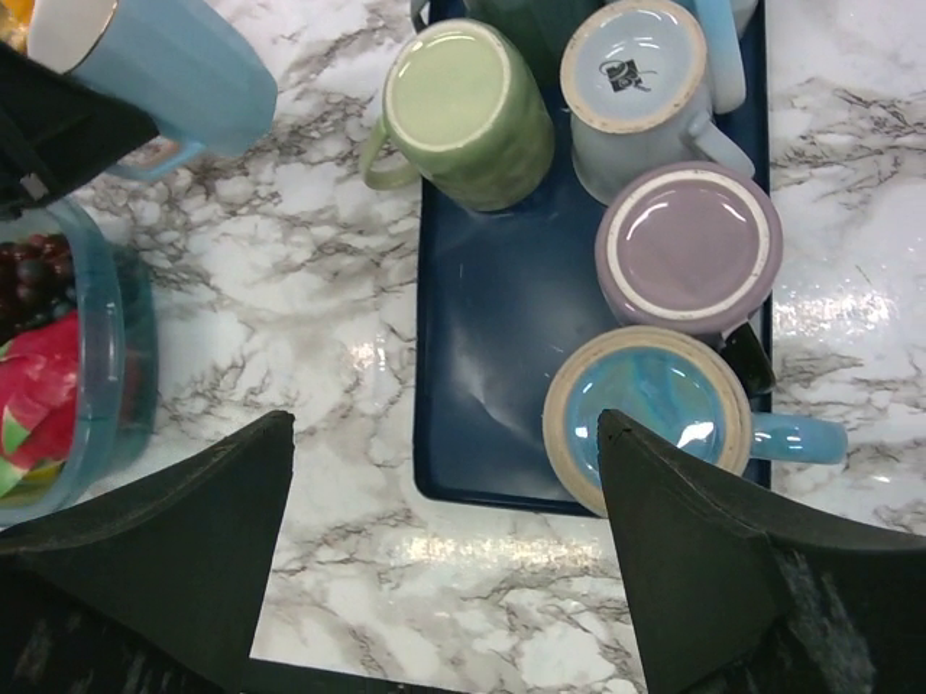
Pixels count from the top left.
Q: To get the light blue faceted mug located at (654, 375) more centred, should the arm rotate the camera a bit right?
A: yes
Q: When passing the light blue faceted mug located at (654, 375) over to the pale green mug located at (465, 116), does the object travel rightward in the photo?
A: no
